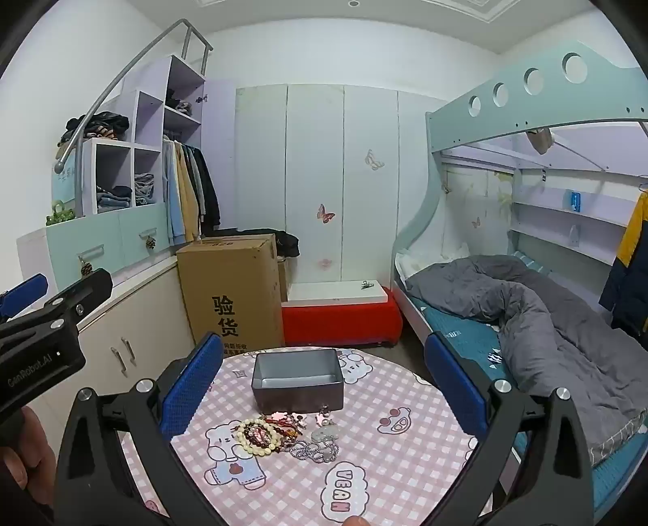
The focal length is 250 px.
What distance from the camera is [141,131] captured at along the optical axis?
3.058ft

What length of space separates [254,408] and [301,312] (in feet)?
3.668

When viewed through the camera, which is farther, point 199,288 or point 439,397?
point 199,288

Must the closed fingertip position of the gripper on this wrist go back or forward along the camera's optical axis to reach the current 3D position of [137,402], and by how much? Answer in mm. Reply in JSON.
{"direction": "back", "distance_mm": 76}

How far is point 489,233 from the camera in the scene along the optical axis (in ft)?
5.668

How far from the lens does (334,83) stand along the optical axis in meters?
1.429

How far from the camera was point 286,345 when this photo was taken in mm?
1551

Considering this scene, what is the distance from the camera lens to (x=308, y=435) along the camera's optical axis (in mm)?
316

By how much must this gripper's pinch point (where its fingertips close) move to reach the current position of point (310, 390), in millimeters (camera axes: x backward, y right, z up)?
(-218, -21, -157)

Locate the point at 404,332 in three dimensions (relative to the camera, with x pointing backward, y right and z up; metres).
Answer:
(-1.712, 0.591, -0.503)

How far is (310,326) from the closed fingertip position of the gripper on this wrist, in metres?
1.432

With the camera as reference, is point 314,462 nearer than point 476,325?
Yes

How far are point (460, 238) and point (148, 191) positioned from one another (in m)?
2.090

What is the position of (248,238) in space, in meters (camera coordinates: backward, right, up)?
(-1.219, -0.374, 0.127)

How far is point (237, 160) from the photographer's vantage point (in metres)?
1.556

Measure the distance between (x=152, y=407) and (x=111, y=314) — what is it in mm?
856

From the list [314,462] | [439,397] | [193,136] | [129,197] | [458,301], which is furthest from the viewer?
[193,136]

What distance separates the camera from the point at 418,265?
163.3 cm

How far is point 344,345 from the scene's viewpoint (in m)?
1.626

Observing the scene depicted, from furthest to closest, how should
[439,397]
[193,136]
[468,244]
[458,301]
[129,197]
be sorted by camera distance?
[468,244] > [193,136] > [458,301] > [129,197] > [439,397]

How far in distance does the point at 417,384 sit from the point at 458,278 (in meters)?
1.160

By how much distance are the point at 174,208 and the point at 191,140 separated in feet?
2.178

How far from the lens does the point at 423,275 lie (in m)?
1.477

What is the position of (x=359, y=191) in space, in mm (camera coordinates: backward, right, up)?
(-1651, 247, 496)

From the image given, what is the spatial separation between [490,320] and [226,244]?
1.342m

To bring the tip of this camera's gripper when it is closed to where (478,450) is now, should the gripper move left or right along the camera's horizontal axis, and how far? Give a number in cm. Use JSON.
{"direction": "right", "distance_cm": 3.8}
